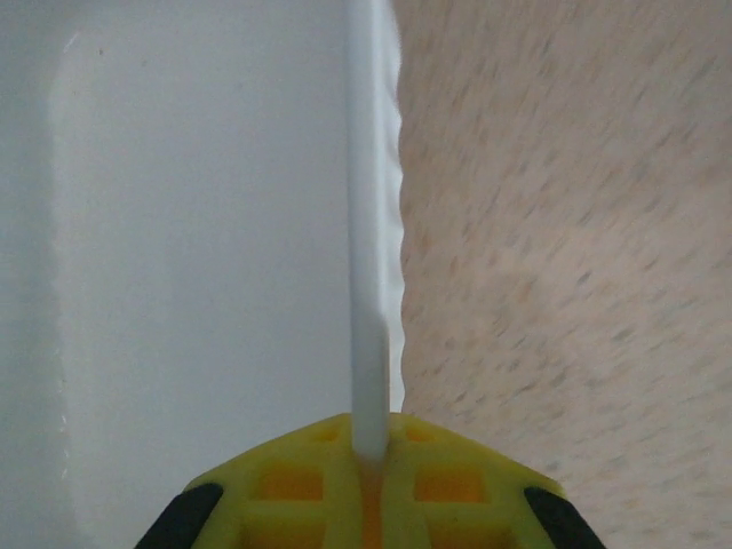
(1) Please report the distance between the lens and the white tub seen at (206, 228). (in centimetres)
Solution: 18.7
(2) Distance of the surface at (682, 426) from camera < 9 centimetres? (yes/no)
Solution: No
(3) Compute the depth of the surface at (709, 110) in camera coordinates. (in centimetres)
Solution: 16.0
(4) What's the camera's distance to the surface at (652, 523) (centimetres)?
Solution: 16.0
(5) Estimate depth: the surface at (541, 97). (in centimetres)
Solution: 17.9
(6) Please give distance of the surface at (682, 426) from the white tub seen at (206, 228). (in centimetres)
Solution: 19.8
(7) 34 centimetres: is the surface at (479, 415) farther than that from the camera? (yes/no)
Solution: No
